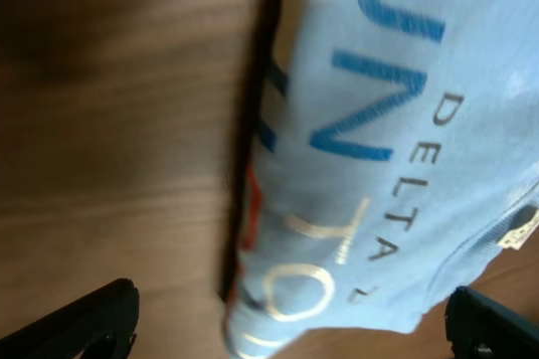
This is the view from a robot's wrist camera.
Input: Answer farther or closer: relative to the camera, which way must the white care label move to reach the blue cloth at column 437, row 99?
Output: Closer
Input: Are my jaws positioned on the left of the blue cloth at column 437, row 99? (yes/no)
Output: Yes
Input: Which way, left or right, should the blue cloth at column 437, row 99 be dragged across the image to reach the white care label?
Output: Right
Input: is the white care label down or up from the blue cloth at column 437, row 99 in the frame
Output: Down
